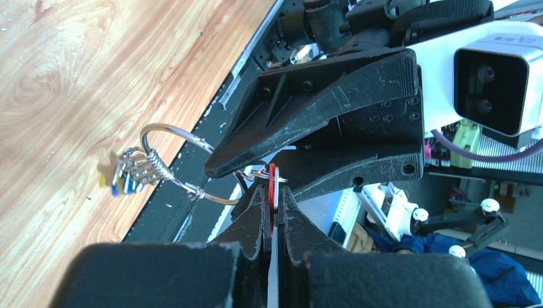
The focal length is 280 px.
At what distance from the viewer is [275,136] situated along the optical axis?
0.489 ft

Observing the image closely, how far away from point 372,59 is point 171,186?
32.6 cm

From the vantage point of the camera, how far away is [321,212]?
27.17 inches

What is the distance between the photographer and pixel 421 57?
0.533 feet

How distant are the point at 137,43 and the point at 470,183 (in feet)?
24.456

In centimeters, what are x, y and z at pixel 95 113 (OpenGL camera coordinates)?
(-20.6, 4.9, -31.2)

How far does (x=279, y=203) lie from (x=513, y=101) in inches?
4.83

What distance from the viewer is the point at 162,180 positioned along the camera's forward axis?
0.377 m

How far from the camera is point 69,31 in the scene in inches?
11.30

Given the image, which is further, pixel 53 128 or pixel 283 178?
pixel 53 128

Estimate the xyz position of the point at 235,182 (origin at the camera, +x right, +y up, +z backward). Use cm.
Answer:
(-6.9, -4.4, -47.0)

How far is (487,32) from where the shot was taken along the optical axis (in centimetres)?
15.5

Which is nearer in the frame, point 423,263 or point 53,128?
point 423,263

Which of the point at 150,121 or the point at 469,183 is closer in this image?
the point at 150,121

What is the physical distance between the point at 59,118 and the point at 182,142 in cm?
14.4

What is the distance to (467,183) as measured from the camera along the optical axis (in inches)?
243.99

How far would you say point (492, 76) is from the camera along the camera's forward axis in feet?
0.450

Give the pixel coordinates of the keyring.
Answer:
(168, 126)
